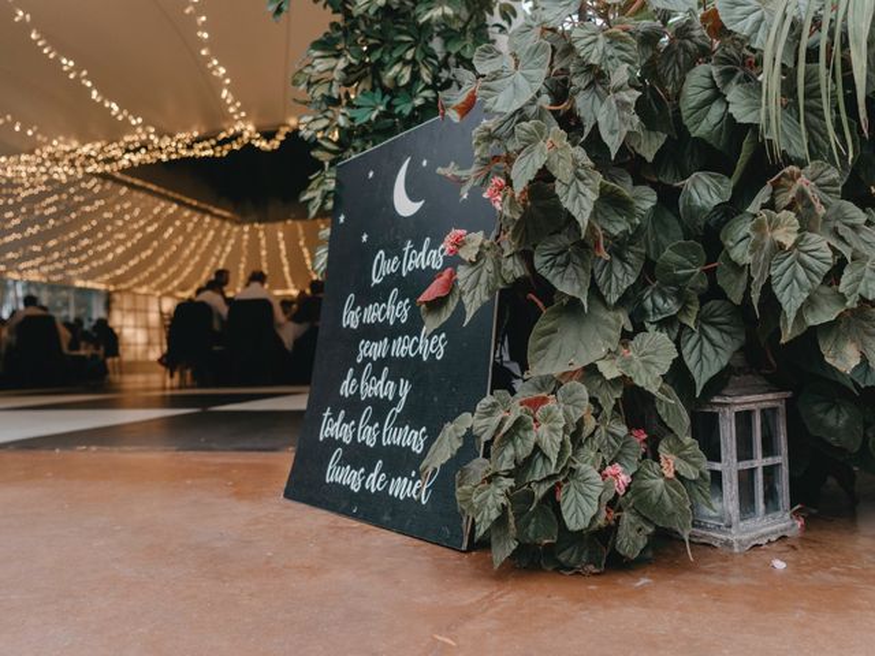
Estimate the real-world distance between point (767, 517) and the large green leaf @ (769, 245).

About 0.67 m

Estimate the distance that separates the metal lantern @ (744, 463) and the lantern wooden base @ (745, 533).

About 0.15 m

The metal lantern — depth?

About 2.42 m

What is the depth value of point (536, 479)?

About 2.16 m

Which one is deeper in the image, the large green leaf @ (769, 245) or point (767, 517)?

Point (767, 517)

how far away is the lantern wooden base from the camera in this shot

About 2.42 m

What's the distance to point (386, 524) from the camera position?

About 2.63 m

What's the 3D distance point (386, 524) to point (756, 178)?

About 1.15 m

